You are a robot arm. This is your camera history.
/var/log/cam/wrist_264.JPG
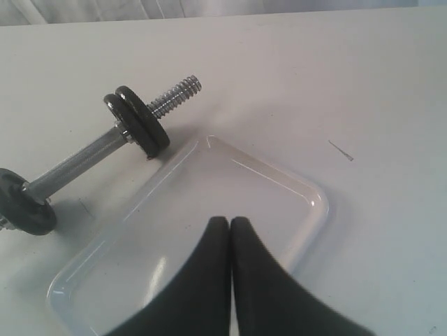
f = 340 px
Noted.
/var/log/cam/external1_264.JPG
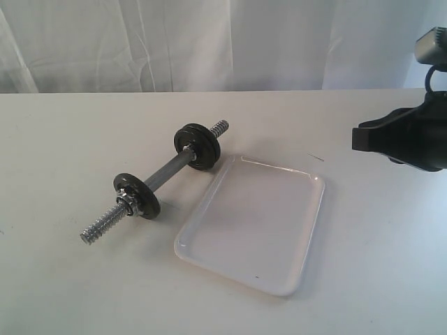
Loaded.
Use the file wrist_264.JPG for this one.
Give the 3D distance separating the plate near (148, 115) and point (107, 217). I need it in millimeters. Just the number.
127

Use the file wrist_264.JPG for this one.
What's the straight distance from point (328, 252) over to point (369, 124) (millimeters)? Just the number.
170

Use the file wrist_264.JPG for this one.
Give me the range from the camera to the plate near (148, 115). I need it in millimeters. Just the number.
382

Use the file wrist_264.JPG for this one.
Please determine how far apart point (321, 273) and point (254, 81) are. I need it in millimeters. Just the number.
284

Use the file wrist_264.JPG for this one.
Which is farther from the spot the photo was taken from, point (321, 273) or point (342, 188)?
point (342, 188)

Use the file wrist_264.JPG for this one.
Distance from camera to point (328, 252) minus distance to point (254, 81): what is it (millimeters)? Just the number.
-171

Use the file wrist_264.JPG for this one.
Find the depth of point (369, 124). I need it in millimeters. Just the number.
412

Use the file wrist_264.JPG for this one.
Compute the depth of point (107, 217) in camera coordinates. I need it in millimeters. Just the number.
398

